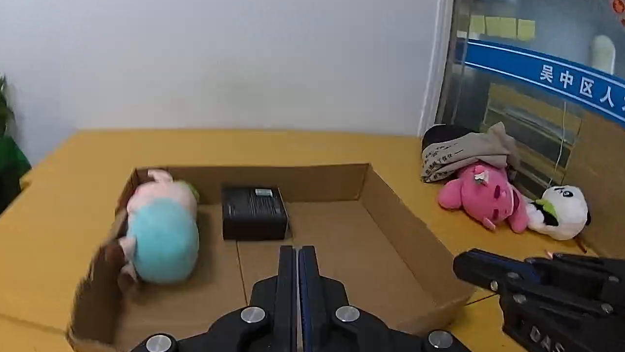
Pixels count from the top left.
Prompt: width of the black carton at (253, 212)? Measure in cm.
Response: Maybe 10.0 cm.

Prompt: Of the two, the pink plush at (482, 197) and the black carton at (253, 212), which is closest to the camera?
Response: the black carton

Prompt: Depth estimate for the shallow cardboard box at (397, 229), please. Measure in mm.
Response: The camera is 475 mm from the shallow cardboard box at (397, 229).

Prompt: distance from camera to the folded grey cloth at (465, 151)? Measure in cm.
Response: The folded grey cloth at (465, 151) sits about 67.6 cm away.

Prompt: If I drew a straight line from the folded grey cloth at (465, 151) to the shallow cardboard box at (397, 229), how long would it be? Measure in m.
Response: Roughly 0.368 m.

